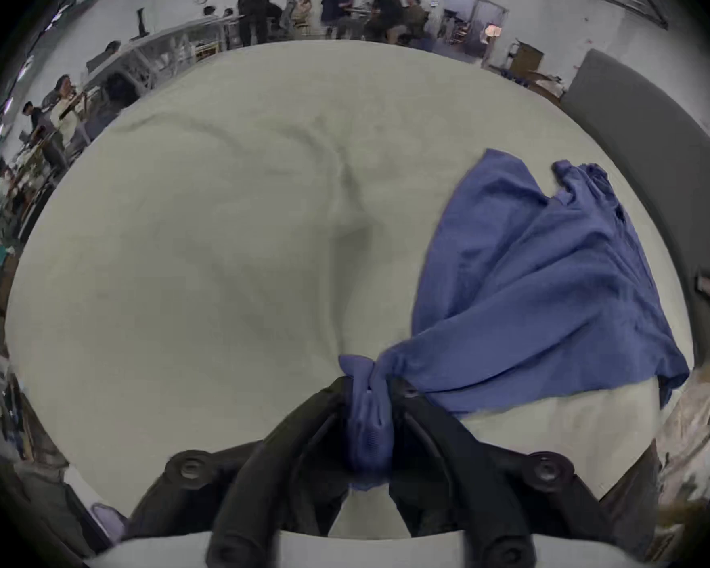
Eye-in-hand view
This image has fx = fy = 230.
* **depth at the surface at (271, 138):** 21.2 centimeters
* **3D distance between the surface at (266, 271) and the surface at (219, 219):** 6.5 centimeters
* **closest between the surface at (278, 142) and the surface at (219, 219):** The surface at (219, 219)
* **nearest pick (the surface at (449, 185), the surface at (470, 334)):** The surface at (470, 334)
* **spatial distance the surface at (470, 334) to the surface at (271, 138):** 27.6 centimeters
* **depth to the surface at (191, 277):** 14.9 centimeters
* **distance camera to the surface at (266, 271):** 15.3 centimeters
* **straight-line distance the surface at (278, 142) to the surface at (191, 277):** 16.4 centimeters
